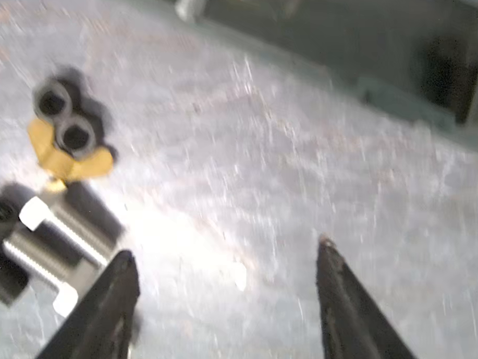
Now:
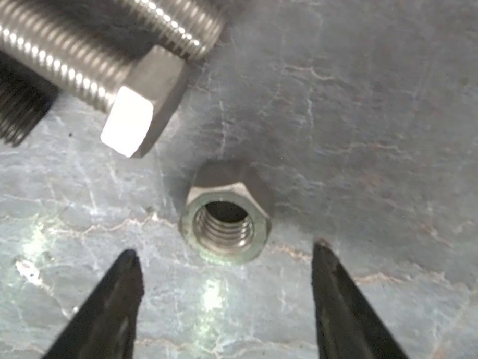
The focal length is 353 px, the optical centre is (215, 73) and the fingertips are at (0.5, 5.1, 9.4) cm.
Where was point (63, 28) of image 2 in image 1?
[43, 250]
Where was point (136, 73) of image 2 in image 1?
[73, 277]
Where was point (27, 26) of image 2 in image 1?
[26, 248]
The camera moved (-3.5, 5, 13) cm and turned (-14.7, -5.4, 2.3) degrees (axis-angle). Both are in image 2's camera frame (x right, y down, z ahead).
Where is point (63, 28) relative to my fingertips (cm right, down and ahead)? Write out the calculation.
Same point in image 1: (43, 250)
Lens distortion: small, but non-square pixels can throw off triangulation
Depth by eye ≈ 8.4 cm
Right of the camera = (x - centre x) × depth / focal length = (63 - 215) × 8.4 / 353 = -3.6 cm
Down from the camera = (y - centre y) × depth / focal length = (28 - 73) × 8.4 / 353 = -1.1 cm
From the fingertips = (right, down, depth) - fingertips = (-3.6, -1.1, 8.4) - (0.5, 5.1, 9.4) = (-4.1, -6.2, -1.0) cm
Between the fingers? no
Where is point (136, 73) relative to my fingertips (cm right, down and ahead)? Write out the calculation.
Same point in image 1: (73, 277)
Lens distortion: small, but non-square pixels can throw off triangulation
Depth by eye ≈ 7.7 cm
Right of the camera = (x - centre x) × depth / focal length = (136 - 215) × 7.7 / 353 = -1.7 cm
Down from the camera = (y - centre y) × depth / focal length = (73 - 73) × 7.7 / 353 = 0.0 cm
From the fingertips = (right, down, depth) - fingertips = (-1.7, 0.0, 7.7) - (0.5, 5.1, 9.4) = (-2.2, -5.1, -1.7) cm
Between the fingers? no
